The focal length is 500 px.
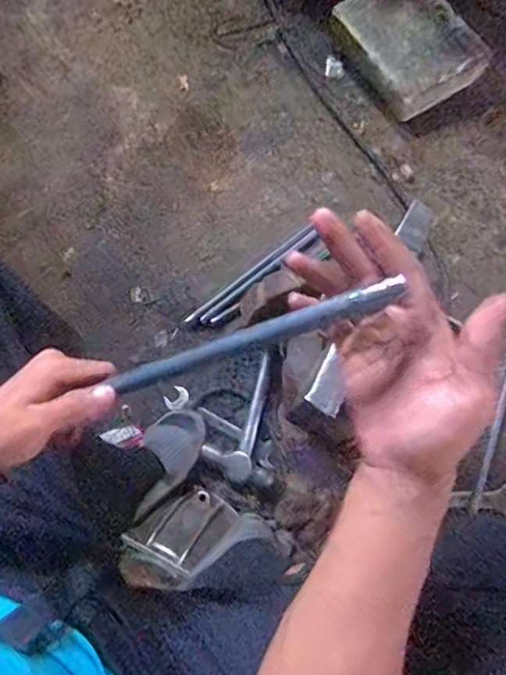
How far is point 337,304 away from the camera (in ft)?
0.97

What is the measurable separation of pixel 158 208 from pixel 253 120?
11.33 inches

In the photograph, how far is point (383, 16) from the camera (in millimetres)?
1058

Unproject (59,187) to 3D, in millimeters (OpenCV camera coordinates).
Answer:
(-409, -316, 1067)

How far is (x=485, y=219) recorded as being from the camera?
1029 millimetres

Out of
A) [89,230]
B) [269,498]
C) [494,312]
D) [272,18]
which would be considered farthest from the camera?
[272,18]

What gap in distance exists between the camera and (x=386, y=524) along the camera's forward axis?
0.32 m

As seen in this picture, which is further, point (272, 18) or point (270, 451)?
point (272, 18)

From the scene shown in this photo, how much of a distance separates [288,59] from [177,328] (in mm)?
669

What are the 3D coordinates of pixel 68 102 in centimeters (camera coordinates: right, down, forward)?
(-40.8, -51.9, 111.6)

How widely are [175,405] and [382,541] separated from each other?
66.8 cm

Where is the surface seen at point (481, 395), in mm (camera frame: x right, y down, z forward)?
(120, 31, 266)

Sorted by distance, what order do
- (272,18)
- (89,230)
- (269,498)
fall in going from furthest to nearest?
(272,18)
(89,230)
(269,498)

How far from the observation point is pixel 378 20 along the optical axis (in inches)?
41.87

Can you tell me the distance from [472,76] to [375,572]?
110.1 cm

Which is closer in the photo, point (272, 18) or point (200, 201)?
point (200, 201)

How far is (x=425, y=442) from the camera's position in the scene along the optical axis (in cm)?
28.8

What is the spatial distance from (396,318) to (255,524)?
614mm

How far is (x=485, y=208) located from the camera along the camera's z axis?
1.04 m

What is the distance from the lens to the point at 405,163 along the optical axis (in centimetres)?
105.9

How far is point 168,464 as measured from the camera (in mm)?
847

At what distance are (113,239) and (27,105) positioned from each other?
386 millimetres

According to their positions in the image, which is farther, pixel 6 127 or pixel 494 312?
pixel 6 127
